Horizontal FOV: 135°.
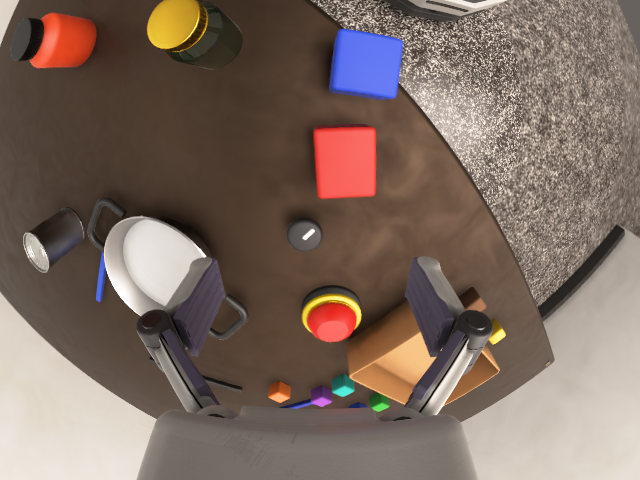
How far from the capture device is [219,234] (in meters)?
0.286

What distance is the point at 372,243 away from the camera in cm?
29.3

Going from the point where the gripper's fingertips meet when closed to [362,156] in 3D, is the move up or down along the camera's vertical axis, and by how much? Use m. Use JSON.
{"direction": "up", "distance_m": 0.086}

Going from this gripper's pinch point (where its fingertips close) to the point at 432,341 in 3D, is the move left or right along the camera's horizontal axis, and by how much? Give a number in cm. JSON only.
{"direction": "right", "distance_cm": 4.9}

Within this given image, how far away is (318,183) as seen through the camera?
0.729 feet

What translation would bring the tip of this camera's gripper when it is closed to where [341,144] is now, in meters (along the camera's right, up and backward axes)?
(0.020, 0.094, -0.071)

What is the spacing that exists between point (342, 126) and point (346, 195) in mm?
58

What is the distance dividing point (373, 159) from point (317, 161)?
1.79 inches

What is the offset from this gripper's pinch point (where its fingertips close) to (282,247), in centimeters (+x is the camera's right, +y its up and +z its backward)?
(-3.8, 1.1, -15.9)

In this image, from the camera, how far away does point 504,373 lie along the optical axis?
0.449 m

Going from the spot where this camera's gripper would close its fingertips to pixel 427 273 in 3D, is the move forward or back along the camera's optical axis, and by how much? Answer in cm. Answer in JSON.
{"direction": "back", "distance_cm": 2.0}

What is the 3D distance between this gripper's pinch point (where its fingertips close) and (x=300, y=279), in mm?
182

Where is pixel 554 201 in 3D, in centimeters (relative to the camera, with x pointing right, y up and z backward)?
(121.8, 20.0, -103.6)

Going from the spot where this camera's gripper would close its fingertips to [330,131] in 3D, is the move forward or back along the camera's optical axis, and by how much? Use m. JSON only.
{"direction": "forward", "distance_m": 0.066}

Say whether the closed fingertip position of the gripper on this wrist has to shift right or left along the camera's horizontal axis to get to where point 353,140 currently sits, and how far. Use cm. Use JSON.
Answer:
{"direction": "right", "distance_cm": 2.9}

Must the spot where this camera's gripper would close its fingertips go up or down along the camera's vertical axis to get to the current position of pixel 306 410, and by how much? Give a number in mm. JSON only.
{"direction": "down", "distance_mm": 21}

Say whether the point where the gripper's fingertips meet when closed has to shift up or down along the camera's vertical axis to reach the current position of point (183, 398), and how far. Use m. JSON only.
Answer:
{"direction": "down", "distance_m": 0.031}

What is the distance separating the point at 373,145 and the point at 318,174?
51 millimetres

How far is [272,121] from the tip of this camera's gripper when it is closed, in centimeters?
16.6

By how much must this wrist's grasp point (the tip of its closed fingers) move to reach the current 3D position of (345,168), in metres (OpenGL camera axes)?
(0.024, 0.077, -0.080)
